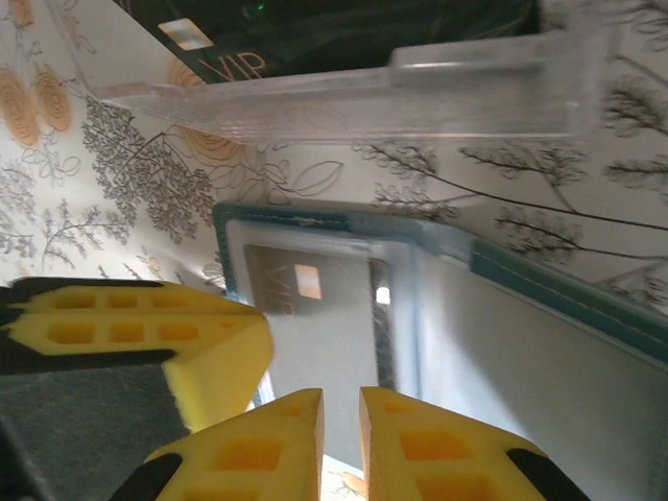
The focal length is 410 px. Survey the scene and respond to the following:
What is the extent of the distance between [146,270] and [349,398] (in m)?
0.124

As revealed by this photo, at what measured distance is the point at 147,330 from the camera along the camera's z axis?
10.2 cm

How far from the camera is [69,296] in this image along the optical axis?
110mm

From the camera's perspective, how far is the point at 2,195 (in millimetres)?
266

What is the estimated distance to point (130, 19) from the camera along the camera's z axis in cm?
14.3

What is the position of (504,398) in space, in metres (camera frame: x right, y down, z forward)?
(0.047, 0.041, 0.113)

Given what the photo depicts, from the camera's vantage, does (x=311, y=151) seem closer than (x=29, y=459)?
No

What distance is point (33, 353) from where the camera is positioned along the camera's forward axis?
0.084 meters

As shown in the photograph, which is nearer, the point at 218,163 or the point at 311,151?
the point at 311,151

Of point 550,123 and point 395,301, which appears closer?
point 550,123

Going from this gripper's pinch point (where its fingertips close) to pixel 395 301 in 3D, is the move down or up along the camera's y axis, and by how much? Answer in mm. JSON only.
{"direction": "up", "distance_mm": 21}

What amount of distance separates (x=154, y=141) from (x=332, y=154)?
0.084 m

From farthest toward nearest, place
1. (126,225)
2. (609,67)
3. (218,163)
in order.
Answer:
(126,225) → (218,163) → (609,67)

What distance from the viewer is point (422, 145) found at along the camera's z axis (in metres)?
0.104

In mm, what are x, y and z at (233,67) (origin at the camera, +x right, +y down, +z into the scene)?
(-25, -44, 97)

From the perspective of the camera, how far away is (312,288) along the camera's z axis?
0.131m

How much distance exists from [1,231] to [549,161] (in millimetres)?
354

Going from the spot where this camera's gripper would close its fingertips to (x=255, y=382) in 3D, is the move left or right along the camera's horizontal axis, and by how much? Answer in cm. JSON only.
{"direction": "left", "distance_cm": 2.5}

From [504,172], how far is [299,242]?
0.207ft

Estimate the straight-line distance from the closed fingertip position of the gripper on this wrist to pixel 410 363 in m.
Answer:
0.036

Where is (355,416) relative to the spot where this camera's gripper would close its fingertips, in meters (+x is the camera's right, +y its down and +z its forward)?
(0.005, 0.022, 0.048)

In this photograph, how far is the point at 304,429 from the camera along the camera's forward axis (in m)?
0.070

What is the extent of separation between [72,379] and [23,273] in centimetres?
28.3

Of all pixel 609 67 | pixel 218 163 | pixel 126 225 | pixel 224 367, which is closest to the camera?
pixel 609 67

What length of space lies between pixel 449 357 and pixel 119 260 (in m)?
0.176

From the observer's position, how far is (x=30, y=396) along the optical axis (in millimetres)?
79

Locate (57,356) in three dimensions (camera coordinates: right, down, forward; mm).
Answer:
(-58, 22, 84)
